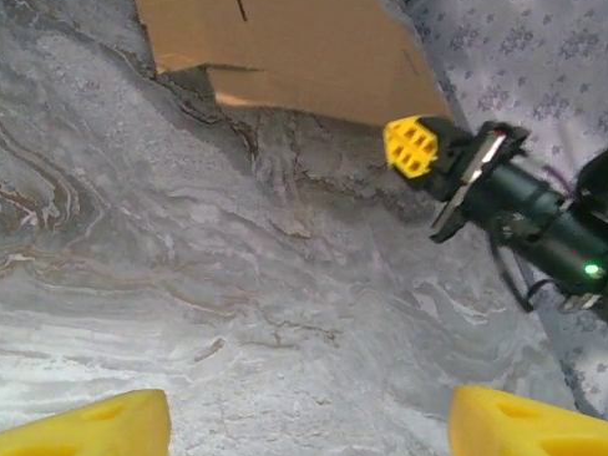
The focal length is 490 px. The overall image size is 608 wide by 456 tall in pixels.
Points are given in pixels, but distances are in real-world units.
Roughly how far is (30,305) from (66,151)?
3.73 inches

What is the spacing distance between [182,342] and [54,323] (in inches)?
2.77

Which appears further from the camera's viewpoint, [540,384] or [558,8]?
[558,8]

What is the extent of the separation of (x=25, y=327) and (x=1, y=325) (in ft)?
0.033

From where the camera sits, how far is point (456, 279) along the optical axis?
510 mm

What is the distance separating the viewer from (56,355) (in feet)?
0.770

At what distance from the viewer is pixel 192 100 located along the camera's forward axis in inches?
14.44

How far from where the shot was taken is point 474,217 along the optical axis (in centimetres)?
37.6

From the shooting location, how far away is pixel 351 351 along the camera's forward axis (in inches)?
14.43

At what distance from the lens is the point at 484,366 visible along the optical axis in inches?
18.71

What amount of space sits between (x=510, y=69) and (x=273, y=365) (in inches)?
24.33

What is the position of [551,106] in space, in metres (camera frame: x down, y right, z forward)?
(-0.170, 0.346, 0.684)

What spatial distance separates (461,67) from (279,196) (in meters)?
0.532

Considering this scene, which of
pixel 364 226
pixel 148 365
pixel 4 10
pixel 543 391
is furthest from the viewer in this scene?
pixel 543 391

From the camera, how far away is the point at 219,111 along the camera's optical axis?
0.381 metres

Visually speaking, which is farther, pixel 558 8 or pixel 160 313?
pixel 558 8

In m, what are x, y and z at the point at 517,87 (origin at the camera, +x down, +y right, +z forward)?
(-0.206, 0.314, 0.719)

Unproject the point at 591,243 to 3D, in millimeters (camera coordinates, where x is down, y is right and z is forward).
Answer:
(11, 193, 328)

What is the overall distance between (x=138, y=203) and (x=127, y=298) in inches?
2.43

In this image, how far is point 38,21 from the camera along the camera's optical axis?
30.5 centimetres

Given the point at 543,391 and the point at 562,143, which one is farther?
the point at 562,143

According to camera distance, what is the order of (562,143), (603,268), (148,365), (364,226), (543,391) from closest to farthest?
(148,365) → (603,268) → (364,226) → (543,391) → (562,143)

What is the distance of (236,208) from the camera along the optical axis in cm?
35.1
